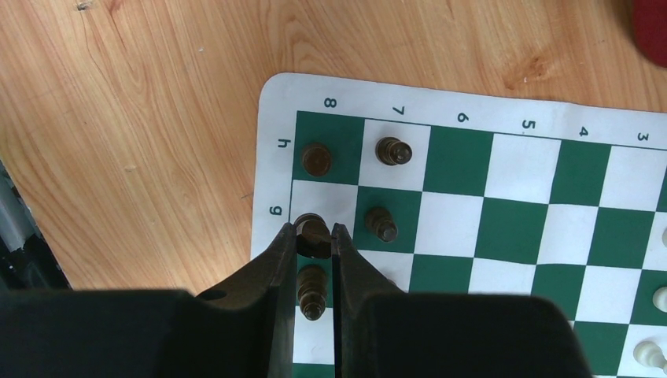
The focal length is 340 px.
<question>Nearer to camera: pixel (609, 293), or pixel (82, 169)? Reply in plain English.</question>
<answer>When pixel (609, 293) and pixel (82, 169) are compared by distance to the camera, the closer is pixel (82, 169).</answer>
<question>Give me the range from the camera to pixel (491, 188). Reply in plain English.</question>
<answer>Pixel (491, 188) lies at roughly 0.195 m from the camera.</answer>
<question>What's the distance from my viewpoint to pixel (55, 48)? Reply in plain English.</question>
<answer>The distance between the lens and pixel (55, 48) is 0.170 m.</answer>
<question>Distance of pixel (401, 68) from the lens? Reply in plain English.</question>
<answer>The range from the camera to pixel (401, 68) is 0.183 m.</answer>
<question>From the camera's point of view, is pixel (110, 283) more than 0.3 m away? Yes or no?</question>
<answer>no</answer>
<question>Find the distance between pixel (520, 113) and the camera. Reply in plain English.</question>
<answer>The distance between the lens and pixel (520, 113) is 0.188 m.</answer>
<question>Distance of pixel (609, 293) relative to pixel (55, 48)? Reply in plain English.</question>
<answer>Taking depth into account, pixel (55, 48) and pixel (609, 293) are 0.346 m apart.</answer>
